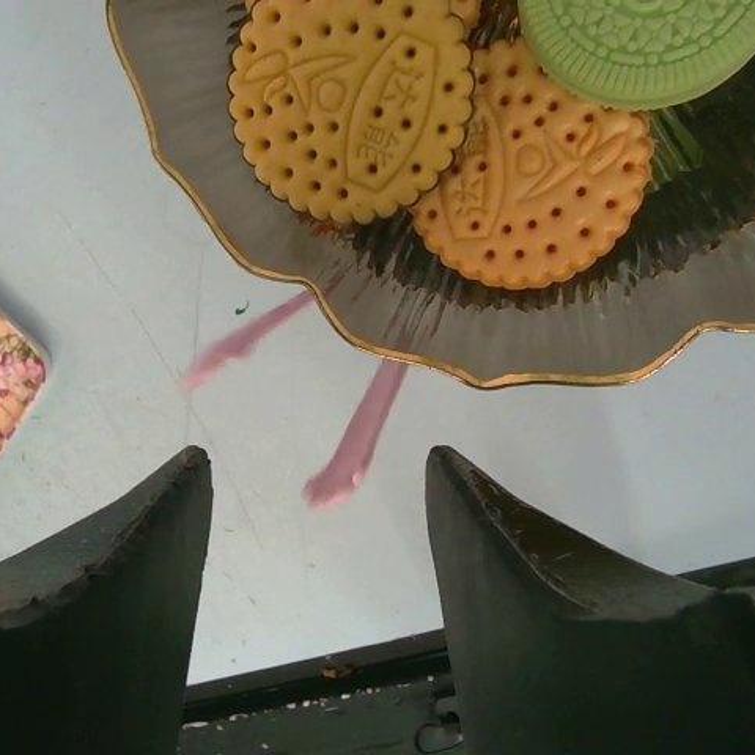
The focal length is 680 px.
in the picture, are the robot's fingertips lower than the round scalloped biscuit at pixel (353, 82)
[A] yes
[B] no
A
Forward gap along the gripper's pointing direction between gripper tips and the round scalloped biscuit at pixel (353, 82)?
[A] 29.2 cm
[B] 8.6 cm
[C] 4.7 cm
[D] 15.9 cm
C
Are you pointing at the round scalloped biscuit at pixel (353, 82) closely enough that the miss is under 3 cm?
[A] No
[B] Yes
A
